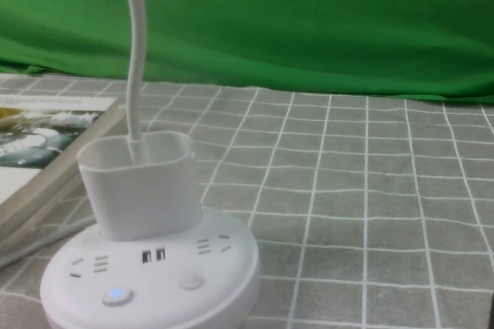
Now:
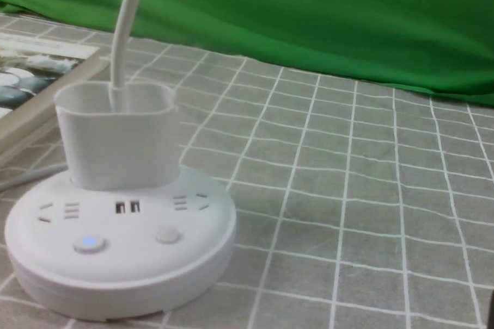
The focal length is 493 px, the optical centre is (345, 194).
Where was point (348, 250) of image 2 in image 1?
[373, 271]
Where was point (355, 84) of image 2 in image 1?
[366, 99]
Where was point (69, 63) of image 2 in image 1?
[90, 116]
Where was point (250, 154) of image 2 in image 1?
[269, 183]
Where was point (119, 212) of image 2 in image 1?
[145, 261]
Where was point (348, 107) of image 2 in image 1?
[362, 124]
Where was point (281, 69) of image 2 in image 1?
[292, 95]
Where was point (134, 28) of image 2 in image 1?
[147, 74]
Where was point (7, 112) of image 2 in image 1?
[37, 172]
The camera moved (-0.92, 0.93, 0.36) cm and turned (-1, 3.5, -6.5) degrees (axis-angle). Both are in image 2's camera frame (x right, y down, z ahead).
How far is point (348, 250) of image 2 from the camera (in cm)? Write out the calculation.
Match in image 1: (373, 271)
Lens distortion: small
Corrected for the turn = (373, 271) rotated by (1, -3.5, 6.5) degrees = (335, 263)
Shift in x = 335 - 348 = -13 px
Pixels from centre = 335 - 345 = -10 px
Depth = (focal length · move right - pixels from centre · move ahead) / shift = (493 · (-0.92) - (-10) · 0.36) / (-13) = (-453.56 - (-3.6)) / (-13) = -449.96 / (-13) = 34.6 cm
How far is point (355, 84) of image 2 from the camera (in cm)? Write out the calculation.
Match in image 1: (366, 99)
Lens distortion: small
Corrected for the turn = (366, 99) rotated by (1, -3.5, 6.5) degrees = (347, 91)
Shift in x = 347 - 355 = -8 px, too small to triangulate
Estimated depth ≈ 60.5 cm
